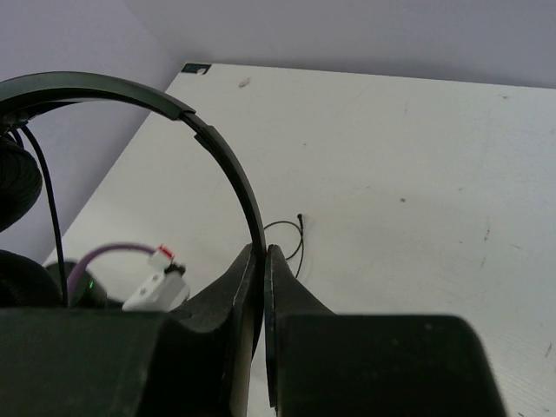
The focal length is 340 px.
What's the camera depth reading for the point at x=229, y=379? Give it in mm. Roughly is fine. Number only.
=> 61
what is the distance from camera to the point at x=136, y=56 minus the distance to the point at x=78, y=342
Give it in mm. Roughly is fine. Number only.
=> 827
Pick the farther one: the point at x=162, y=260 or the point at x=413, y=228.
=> point at x=413, y=228
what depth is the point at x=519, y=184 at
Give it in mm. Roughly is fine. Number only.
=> 417
